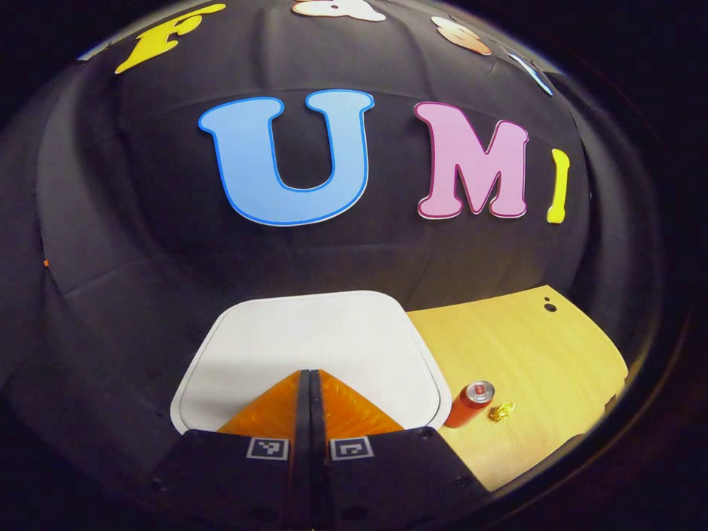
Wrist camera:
<question>Guess how far pixel <282, 176> is from the lens. Report lengths in millimetres.</question>
<answer>404 millimeters</answer>
<question>Could you estimate how far pixel <245, 279> is from the camera? Report lengths in millimetres.</question>
<answer>517 millimeters</answer>
<question>Report the point-to-point distance between the red pop can at pixel <471, 403> and pixel <175, 268>. Report lengths in millimetres.</question>
<answer>693 millimeters</answer>
